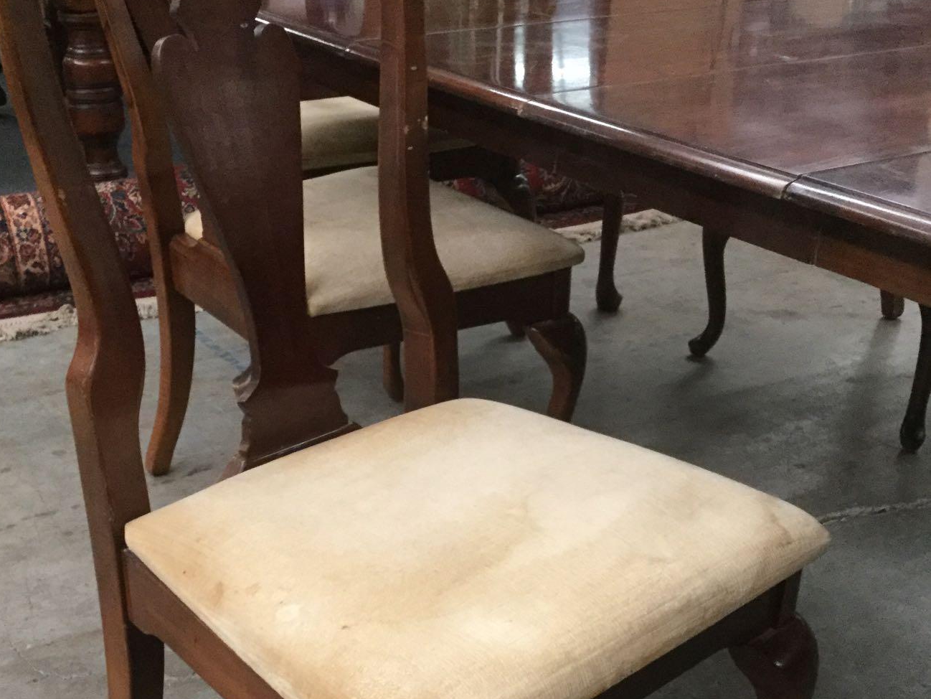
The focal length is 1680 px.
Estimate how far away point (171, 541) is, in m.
1.25
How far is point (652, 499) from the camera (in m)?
1.26
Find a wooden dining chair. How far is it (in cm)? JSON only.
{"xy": [350, 528], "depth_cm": 123.4}
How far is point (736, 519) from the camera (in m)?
1.25
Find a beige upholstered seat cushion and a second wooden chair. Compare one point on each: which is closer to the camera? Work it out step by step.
Beige upholstered seat cushion: at (463, 577), depth ≈ 118.2 cm
Second wooden chair: at (333, 195), depth ≈ 185.3 cm
Comparison: 118.2 < 185.3
Closer to the camera: beige upholstered seat cushion
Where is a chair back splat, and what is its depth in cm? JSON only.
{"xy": [219, 70], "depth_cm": 128.3}
